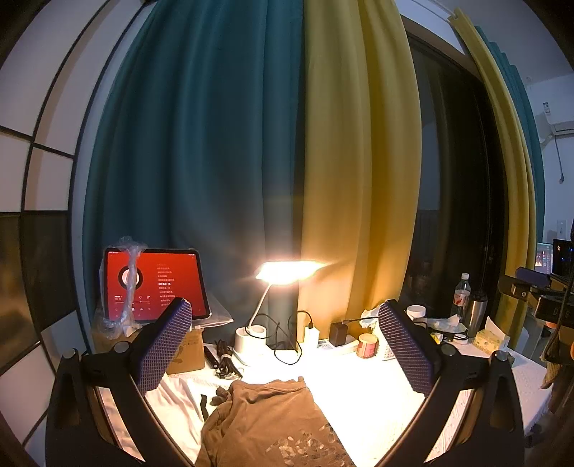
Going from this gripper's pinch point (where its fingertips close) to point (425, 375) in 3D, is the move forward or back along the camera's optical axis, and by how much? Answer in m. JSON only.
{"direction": "back", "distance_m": 0.071}

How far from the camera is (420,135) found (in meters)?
0.487

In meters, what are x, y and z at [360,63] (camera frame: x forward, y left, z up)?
(0.463, -0.216, 0.503)

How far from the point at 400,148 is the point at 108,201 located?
83.0 cm

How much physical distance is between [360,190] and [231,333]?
515 mm

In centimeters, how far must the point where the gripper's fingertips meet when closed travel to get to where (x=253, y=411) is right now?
36.0

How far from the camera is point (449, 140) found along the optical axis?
0.927 m

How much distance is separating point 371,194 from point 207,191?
0.455 meters

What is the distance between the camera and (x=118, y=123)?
0.431 meters

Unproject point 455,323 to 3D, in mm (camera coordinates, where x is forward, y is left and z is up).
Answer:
(538, -573, -290)

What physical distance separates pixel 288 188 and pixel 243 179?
11.4 cm

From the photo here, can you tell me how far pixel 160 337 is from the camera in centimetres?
7.5

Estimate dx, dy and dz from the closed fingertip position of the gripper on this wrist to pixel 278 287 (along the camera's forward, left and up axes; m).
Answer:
(0.447, 0.018, -0.096)

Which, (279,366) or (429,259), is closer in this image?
(279,366)

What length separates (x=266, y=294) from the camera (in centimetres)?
56.6

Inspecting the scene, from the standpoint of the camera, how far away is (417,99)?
1.514 feet

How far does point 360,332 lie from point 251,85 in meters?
0.761

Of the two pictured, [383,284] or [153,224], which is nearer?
[153,224]

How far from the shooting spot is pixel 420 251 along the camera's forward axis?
99.8 cm

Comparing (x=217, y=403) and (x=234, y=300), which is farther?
(x=234, y=300)

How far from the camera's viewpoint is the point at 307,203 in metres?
0.546

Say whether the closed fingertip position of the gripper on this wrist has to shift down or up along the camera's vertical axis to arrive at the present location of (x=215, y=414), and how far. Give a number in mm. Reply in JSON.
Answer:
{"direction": "down", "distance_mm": 272}

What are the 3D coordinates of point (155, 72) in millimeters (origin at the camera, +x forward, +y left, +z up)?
(411, 369, 469)

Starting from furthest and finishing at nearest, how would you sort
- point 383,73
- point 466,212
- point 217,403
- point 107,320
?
point 466,212 > point 383,73 > point 217,403 > point 107,320

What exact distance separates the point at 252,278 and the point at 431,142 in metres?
1.225

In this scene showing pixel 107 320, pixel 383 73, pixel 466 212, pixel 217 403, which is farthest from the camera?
pixel 466 212

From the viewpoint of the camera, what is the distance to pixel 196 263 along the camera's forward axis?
0.500 metres
